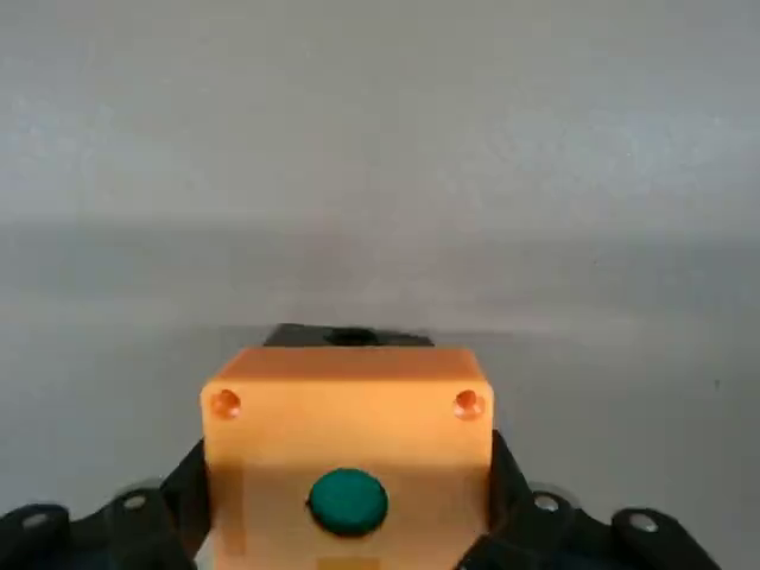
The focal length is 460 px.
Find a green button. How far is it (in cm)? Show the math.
Position in the image: (347, 499)
Edge pixels: (322, 476), (375, 528)
Span in pixels = √((375 − 322)² + (528 − 476)²) = 74 px
True span ≈ 2.0 cm
Distance from the camera = focal length × true span / span in pixels = 460 × 2.0 / 74 = 12.4 cm
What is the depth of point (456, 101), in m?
0.183
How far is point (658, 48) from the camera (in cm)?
18.0
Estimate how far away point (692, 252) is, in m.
0.194
